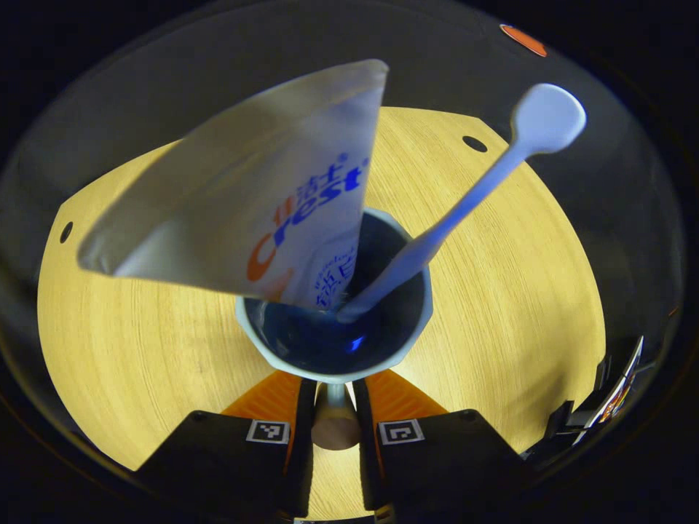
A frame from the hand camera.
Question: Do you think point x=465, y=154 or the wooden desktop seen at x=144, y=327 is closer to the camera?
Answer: The wooden desktop seen at x=144, y=327 is closer to the camera.

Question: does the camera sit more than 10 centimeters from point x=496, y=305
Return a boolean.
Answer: true

